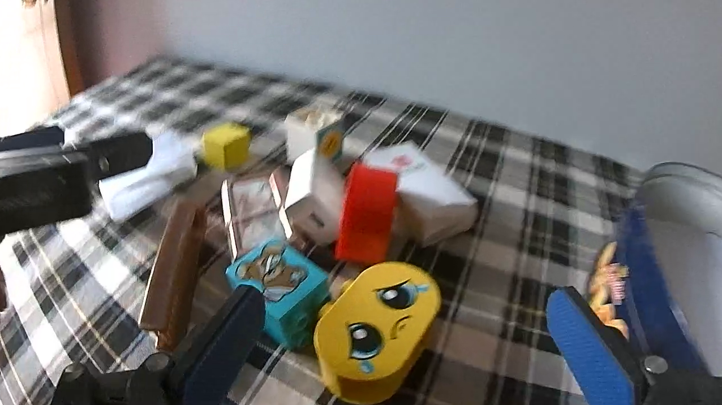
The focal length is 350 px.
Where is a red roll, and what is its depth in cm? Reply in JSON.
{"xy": [367, 218], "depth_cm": 18.1}
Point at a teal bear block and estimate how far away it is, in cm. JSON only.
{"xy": [279, 289], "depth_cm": 14.7}
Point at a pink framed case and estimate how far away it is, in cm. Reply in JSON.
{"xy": [251, 216], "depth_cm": 21.2}
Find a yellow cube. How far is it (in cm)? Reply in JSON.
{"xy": [226, 146], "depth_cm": 25.9}
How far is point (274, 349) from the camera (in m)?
0.150
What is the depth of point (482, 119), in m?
0.385
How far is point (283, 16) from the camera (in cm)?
39.9
